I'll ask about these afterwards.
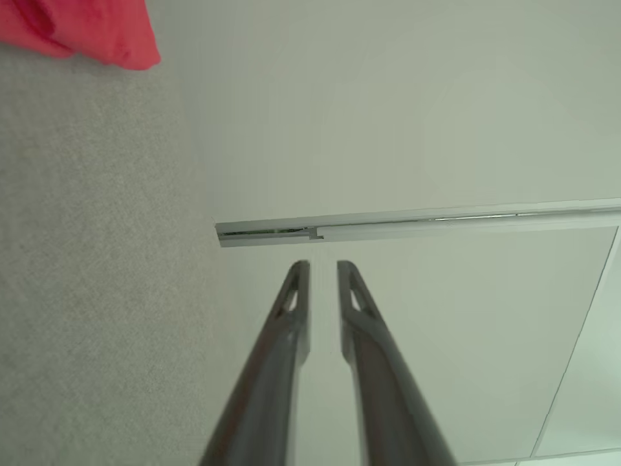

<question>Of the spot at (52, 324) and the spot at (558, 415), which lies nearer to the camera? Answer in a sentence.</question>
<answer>Depth-wise, of the spot at (52, 324) and the spot at (558, 415), the nearer is the spot at (52, 324).</answer>
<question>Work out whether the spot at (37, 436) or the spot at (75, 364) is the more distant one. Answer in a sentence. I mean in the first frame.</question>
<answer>Of the spot at (37, 436) and the spot at (75, 364), the one sitting further away is the spot at (75, 364).</answer>
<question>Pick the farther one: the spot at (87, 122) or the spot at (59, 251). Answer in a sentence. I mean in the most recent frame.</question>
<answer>Looking at the spot at (87, 122) and the spot at (59, 251), the one further back is the spot at (87, 122).</answer>
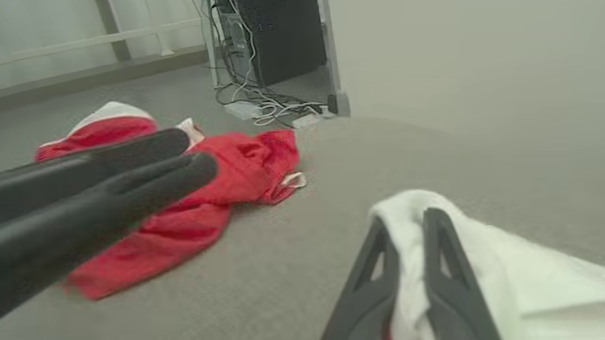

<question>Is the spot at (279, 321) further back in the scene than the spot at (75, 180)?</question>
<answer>Yep</answer>
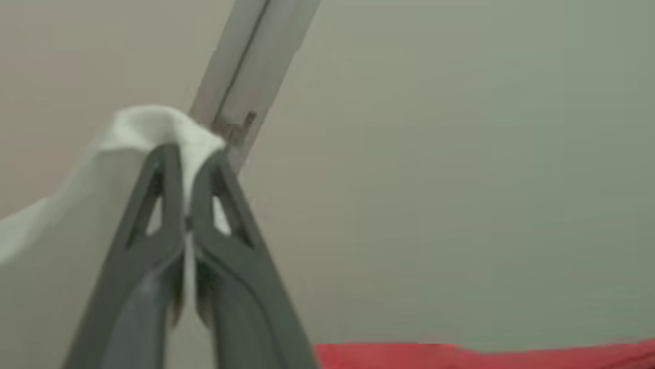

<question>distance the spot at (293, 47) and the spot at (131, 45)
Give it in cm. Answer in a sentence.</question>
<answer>The spot at (293, 47) and the spot at (131, 45) are 14 cm apart.</answer>
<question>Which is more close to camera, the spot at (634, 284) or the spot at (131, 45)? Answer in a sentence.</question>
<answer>Of the spot at (131, 45) and the spot at (634, 284), the one nearer the lens is the spot at (131, 45).</answer>
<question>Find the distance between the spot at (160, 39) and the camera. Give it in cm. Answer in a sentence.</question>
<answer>Judging by eye, the spot at (160, 39) is 42 cm from the camera.</answer>
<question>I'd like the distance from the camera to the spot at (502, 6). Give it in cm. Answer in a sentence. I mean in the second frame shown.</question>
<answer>The spot at (502, 6) has a depth from the camera of 69 cm.</answer>
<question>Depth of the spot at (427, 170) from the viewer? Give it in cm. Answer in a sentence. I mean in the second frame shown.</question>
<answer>In camera coordinates, the spot at (427, 170) has a depth of 42 cm.</answer>
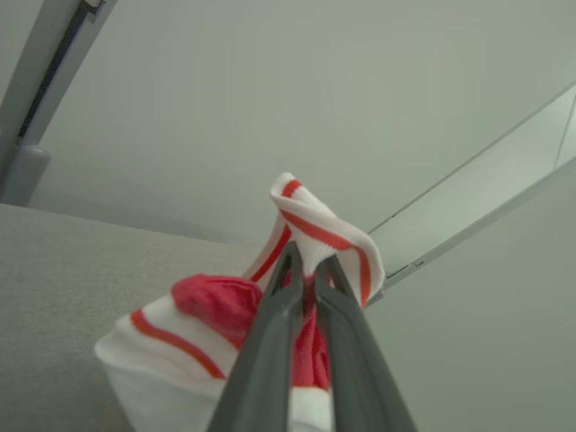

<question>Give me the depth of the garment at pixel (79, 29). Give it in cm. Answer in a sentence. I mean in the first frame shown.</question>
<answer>Judging by eye, the garment at pixel (79, 29) is 17 cm from the camera.</answer>
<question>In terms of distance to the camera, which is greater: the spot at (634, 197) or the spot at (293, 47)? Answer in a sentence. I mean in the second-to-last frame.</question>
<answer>In terms of distance to the camera, between the spot at (634, 197) and the spot at (293, 47) the larger belongs to the spot at (634, 197).</answer>
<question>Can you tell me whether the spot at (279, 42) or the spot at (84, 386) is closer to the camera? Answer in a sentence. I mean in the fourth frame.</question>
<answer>Out of the spot at (279, 42) and the spot at (84, 386), closest to the camera is the spot at (84, 386).</answer>
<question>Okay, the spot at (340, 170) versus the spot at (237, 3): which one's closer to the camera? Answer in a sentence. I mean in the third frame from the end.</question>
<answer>Depth-wise, of the spot at (340, 170) and the spot at (237, 3), the nearer is the spot at (340, 170).</answer>
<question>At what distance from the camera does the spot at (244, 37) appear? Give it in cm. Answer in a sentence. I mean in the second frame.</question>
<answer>The distance between the lens and the spot at (244, 37) is 203 cm.</answer>
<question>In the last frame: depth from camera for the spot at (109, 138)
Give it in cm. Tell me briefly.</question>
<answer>The depth at the spot at (109, 138) is 56 cm.</answer>
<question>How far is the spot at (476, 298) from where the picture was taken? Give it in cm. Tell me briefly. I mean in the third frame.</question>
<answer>The spot at (476, 298) sits 79 cm from the camera.</answer>
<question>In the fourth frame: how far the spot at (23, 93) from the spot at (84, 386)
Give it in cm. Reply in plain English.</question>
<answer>Straight-line distance, the spot at (23, 93) to the spot at (84, 386): 44 cm.</answer>
